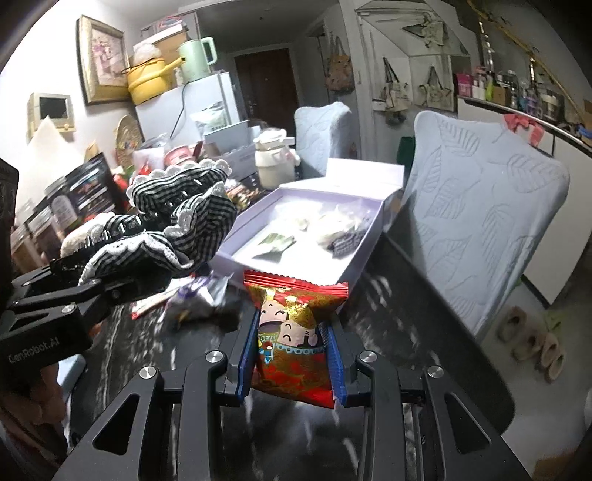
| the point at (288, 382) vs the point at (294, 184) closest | The point at (288, 382) |
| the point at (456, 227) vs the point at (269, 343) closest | The point at (269, 343) |
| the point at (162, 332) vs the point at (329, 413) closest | The point at (329, 413) |
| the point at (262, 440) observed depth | 16cm |
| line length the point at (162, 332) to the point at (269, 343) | 27cm |
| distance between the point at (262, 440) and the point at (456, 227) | 53cm |
